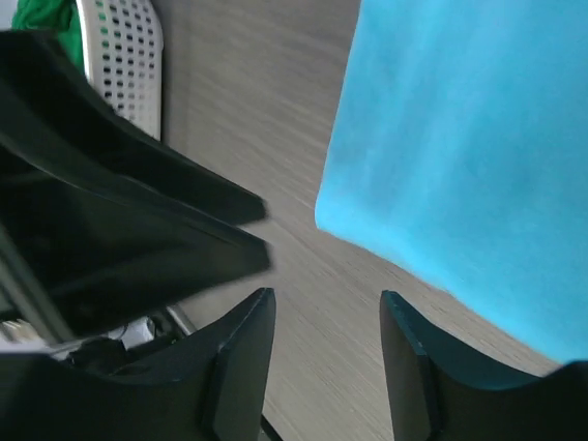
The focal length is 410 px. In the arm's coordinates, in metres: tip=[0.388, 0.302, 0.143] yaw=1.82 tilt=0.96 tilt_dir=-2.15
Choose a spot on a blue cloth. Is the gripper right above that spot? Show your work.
Blue cloth: pixel (493, 166)
Spot straight below the gripper: (453, 252)
Error right in the picture ≈ 0.015 m
Error up in the picture ≈ 0.047 m
Picture right, in the arm's axes = (cos(yaw), sin(yaw)) = (cos(1.82), sin(1.82)) = (-0.247, 0.969)
Picture up, in the arm's axes = (-sin(yaw), cos(yaw)) = (-0.969, -0.247)
Move = error right × picture right + error up × picture up = 0.015 × (-0.247, 0.969) + 0.047 × (-0.969, -0.247) = (-0.049, 0.003) m
New position = tip + move = (0.388, 0.302) + (-0.049, 0.003) = (0.339, 0.305) m
Distance to move = √((-0.049)² + 0.003²) = 0.049 m
Lined up (within 0.02 m)? 0.049 ≥ 0.02, so no
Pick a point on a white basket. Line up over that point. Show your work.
White basket: pixel (122, 36)
Spot straight below the gripper: (453, 252)
Error right in the picture ≈ -0.345 m
Error up in the picture ≈ 0.164 m
Picture right, in the arm's axes = (cos(yaw), sin(yaw)) = (cos(1.82), sin(1.82)) = (-0.247, 0.969)
Picture up, in the arm's axes = (-sin(yaw), cos(yaw)) = (-0.969, -0.247)
Move = error right × picture right + error up × picture up = -0.345 × (-0.247, 0.969) + 0.164 × (-0.969, -0.247) = (-0.074, -0.375) m
New position = tip + move = (0.388, 0.302) + (-0.074, -0.375) = (0.314, -0.073) m
Distance to move = √((-0.074)² + (-0.375)²) = 0.382 m
Already lined up (within 0.02 m)? 0.382 ≥ 0.02, so no
